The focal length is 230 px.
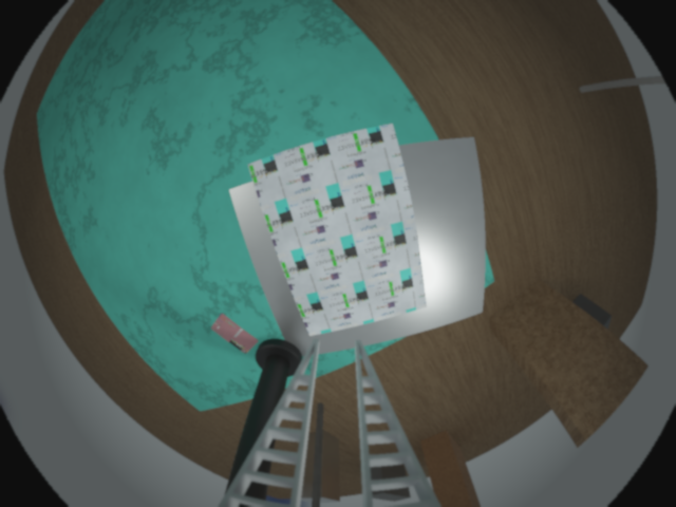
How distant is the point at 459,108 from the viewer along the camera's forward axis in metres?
0.82

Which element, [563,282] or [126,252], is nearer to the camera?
[126,252]

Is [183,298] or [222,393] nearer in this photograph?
[183,298]

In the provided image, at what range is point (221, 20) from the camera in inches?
7.97

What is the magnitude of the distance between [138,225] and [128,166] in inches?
4.57

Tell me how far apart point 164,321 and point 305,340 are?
0.32 metres

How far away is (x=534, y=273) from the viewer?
1.11 metres

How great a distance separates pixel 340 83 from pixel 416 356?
56.27 inches

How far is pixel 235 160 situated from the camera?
0.29 metres

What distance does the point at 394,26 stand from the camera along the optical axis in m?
0.69

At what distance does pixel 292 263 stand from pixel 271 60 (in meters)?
0.31

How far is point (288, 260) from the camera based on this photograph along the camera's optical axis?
0.34 meters

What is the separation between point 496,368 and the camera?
138.2 cm

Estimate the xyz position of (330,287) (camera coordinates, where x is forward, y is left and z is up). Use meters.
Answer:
(0.354, 0.012, -0.053)

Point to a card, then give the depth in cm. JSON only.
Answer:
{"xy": [233, 334], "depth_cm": 38.6}

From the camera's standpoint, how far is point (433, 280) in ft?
1.16

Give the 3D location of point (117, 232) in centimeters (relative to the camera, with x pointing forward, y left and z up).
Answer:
(31.7, 45.3, 4.2)

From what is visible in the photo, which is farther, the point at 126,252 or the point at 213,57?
the point at 126,252
